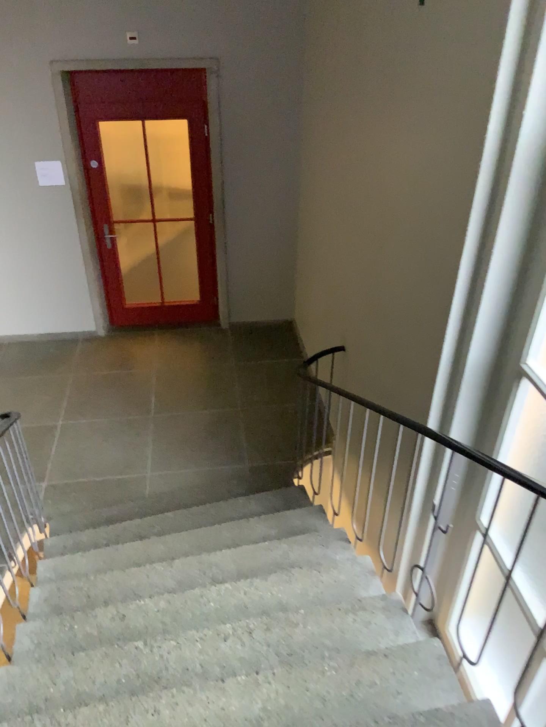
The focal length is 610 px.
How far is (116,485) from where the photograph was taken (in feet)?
14.0

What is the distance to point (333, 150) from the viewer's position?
13.6 feet

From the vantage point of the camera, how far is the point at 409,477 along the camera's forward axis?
269 cm

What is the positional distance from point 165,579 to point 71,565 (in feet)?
2.05

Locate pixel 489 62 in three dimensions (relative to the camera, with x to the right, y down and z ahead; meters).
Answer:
(0.71, -0.96, 1.97)

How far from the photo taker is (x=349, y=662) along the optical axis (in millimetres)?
2207

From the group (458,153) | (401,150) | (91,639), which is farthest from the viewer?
(401,150)

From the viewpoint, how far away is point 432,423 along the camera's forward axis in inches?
102

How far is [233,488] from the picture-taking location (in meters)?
4.23

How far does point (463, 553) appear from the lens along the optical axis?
291cm

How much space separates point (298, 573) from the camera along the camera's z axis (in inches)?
113

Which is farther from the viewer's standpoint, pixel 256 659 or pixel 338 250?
pixel 338 250

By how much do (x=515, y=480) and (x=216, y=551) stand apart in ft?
5.40

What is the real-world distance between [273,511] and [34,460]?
1.87 meters

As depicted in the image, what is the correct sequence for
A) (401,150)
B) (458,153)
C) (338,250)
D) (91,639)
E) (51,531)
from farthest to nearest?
(338,250), (51,531), (401,150), (91,639), (458,153)

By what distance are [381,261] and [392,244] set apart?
219mm

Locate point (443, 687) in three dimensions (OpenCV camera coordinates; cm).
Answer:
(57, 110, 201)

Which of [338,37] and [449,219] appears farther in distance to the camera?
[338,37]

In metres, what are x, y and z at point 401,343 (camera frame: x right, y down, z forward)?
(0.65, -0.06, 3.06)

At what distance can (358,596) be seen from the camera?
266 cm

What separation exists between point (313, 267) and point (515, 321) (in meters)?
2.75

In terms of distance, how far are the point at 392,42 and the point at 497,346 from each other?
4.97ft

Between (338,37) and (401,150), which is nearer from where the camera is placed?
(401,150)
